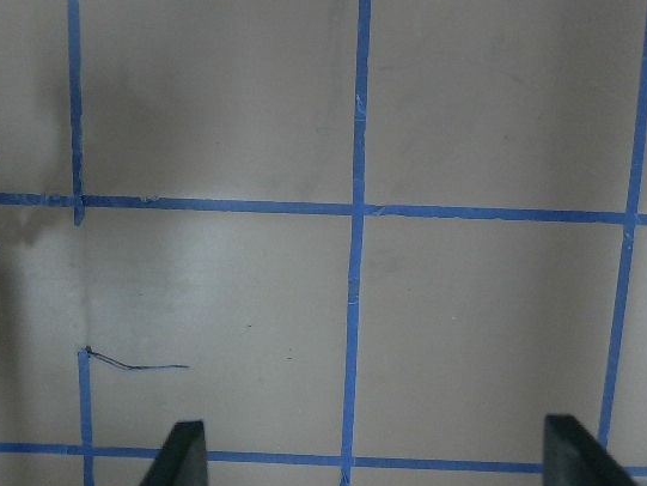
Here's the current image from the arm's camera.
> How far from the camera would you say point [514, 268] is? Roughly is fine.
49 cm, roughly.
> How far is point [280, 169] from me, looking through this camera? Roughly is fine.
48 cm.
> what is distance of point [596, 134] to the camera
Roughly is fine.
It's roughly 47 cm from the lens.
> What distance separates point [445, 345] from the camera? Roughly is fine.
Somewhere near 51 cm.
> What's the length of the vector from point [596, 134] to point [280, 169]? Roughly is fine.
It's about 27 cm.
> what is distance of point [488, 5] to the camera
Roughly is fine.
Around 45 cm.
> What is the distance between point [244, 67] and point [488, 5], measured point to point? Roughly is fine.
It's about 21 cm.
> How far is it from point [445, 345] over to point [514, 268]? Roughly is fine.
approx 9 cm
